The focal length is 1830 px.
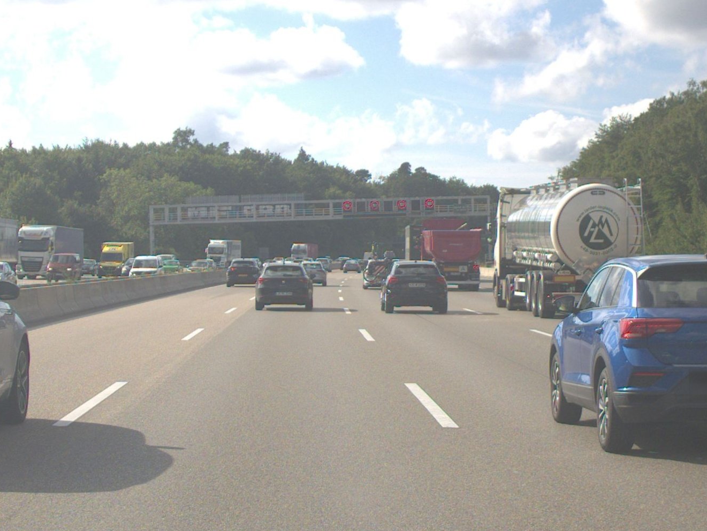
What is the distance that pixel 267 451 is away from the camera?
14442mm

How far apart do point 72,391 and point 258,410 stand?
10.5 feet

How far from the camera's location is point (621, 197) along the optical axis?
45693 millimetres

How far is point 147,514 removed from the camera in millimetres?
10988

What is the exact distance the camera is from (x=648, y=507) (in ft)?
37.4

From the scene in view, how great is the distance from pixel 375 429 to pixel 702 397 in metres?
4.61

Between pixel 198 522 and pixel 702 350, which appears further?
pixel 702 350

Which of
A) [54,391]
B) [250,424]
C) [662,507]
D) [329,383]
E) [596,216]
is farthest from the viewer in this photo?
[596,216]

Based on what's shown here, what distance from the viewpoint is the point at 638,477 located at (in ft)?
42.5

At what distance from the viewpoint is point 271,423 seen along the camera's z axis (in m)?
17.1

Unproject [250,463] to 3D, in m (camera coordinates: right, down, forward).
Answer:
(-0.77, 1.47, 13.68)

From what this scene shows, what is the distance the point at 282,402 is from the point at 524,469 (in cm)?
643

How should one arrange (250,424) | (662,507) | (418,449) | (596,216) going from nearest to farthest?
(662,507)
(418,449)
(250,424)
(596,216)

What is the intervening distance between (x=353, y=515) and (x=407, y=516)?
0.34 meters

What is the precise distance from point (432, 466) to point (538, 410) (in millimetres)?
5250

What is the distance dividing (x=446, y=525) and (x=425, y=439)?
5.02 meters

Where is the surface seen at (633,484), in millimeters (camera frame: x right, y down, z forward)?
(1922, 1492, 12613)

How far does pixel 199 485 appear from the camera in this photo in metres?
12.3

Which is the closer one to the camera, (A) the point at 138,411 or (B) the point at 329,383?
(A) the point at 138,411

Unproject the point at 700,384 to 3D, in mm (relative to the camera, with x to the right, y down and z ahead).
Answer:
(2340, 794, 12417)

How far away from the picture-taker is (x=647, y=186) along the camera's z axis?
150ft

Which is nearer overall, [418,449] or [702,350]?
[702,350]

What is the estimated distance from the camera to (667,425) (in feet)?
41.6
